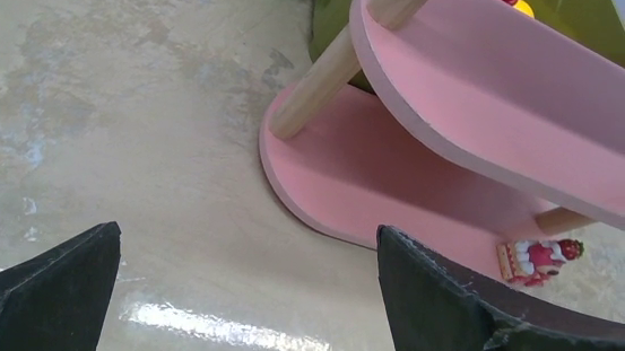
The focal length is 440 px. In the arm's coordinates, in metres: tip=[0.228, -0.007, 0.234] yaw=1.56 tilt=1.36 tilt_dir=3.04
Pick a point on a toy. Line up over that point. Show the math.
Toy: pixel (528, 263)
Going straight down, the gripper lands at: (139, 324)
Gap right in the picture ~ 0.369 m
Gap up in the picture ~ 0.069 m
Picture right, in the arm's axes = (cos(yaw), sin(yaw)) = (cos(1.56), sin(1.56)) = (0.011, 1.000)
Picture up, in the arm's axes = (-sin(yaw), cos(yaw)) = (-1.000, 0.011)
Move = gap right * picture right + gap up * picture up = 0.369 * (0.011, 1.000) + 0.069 * (-1.000, 0.011) = (-0.065, 0.370) m
New position = tip + move = (0.228, -0.007) + (-0.065, 0.370) = (0.163, 0.363) m
Length of the move = sqrt((-0.065)**2 + 0.370**2) = 0.376 m
Already lined up (within 0.02 m)? 0.376 >= 0.02, so no
